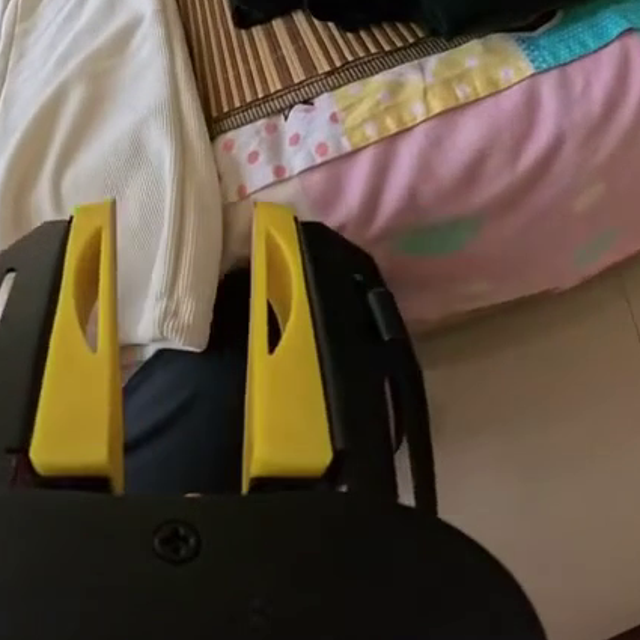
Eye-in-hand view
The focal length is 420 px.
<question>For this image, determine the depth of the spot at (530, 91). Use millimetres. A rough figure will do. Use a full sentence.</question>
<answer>Looking through the camera, the spot at (530, 91) is about 195 mm away.</answer>
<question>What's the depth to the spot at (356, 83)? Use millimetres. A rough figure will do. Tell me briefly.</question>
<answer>The spot at (356, 83) sits 225 mm from the camera.</answer>
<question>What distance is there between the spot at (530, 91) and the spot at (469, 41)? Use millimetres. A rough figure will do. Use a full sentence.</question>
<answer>The distance separating the spot at (530, 91) and the spot at (469, 41) is roughly 48 mm.</answer>
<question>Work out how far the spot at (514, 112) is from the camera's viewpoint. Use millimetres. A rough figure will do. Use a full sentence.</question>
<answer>Seen from the camera, the spot at (514, 112) lies at a depth of 200 mm.</answer>
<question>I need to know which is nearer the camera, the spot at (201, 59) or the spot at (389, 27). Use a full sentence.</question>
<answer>The spot at (201, 59) and the spot at (389, 27) differ in depth, and the closer of them is the spot at (389, 27).</answer>
